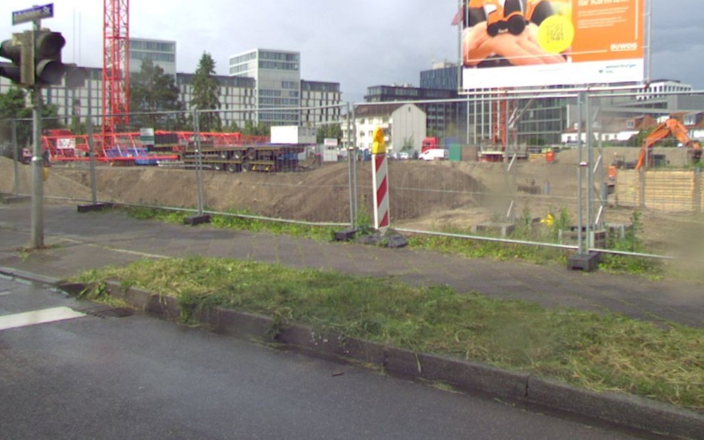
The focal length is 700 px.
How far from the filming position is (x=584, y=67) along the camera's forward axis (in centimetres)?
1077

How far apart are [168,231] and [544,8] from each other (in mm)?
6944

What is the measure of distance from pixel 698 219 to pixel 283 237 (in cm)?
3228

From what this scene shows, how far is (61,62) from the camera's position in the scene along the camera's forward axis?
9493mm

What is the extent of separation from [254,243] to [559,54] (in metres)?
5.52

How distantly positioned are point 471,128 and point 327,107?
8.05 ft

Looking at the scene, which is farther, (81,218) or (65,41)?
(81,218)

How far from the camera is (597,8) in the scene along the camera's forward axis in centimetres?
1057

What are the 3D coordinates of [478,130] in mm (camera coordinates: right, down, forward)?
(1632, -1130, 9040)

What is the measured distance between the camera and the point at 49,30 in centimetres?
954

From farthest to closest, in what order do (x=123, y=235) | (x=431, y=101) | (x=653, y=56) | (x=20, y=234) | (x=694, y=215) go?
(x=694, y=215) → (x=123, y=235) → (x=653, y=56) → (x=431, y=101) → (x=20, y=234)

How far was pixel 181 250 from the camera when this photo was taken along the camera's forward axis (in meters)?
9.53

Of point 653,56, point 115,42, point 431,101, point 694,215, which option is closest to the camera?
point 431,101

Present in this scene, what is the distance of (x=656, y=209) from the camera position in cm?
4079

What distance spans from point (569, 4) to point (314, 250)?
5446 mm

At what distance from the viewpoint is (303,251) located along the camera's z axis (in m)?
9.26

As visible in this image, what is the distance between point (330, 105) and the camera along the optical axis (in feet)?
34.3

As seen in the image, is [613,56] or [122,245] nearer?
[122,245]

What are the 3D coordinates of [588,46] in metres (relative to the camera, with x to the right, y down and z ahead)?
(3.62, -2.60, 10.69)

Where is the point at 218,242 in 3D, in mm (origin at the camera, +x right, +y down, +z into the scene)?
(-1948, 307, 10231)

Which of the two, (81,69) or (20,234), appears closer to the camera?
(20,234)

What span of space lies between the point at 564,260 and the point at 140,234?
6497mm

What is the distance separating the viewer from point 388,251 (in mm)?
9504
